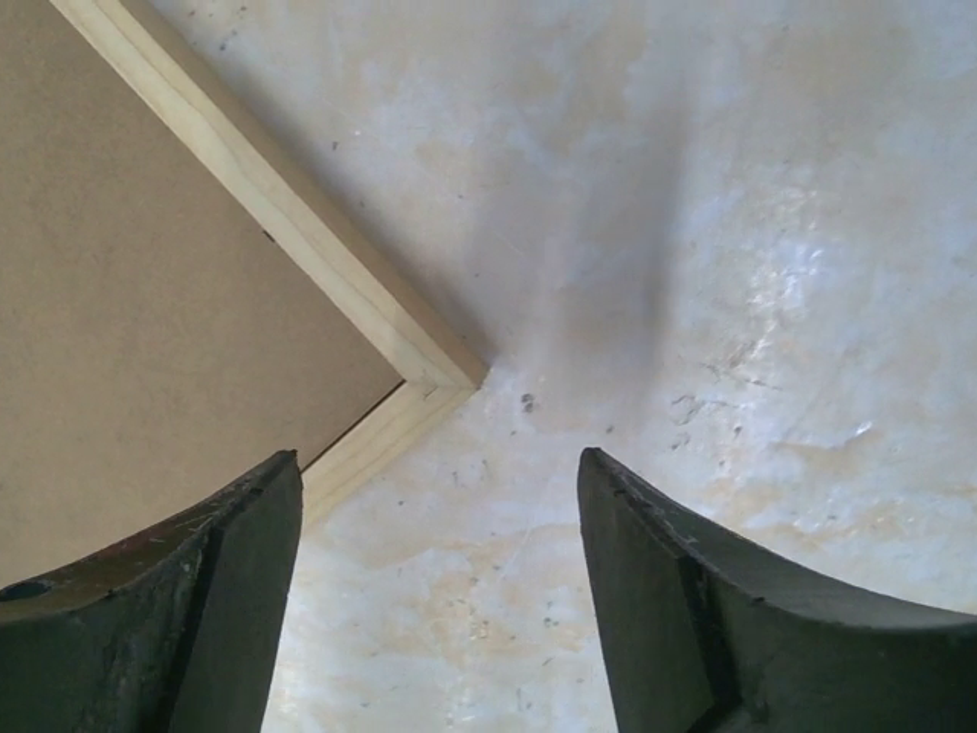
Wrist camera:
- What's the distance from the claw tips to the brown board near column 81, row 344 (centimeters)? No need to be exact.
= 16
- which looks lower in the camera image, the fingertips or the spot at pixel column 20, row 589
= the spot at pixel column 20, row 589
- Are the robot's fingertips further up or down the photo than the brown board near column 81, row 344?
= down
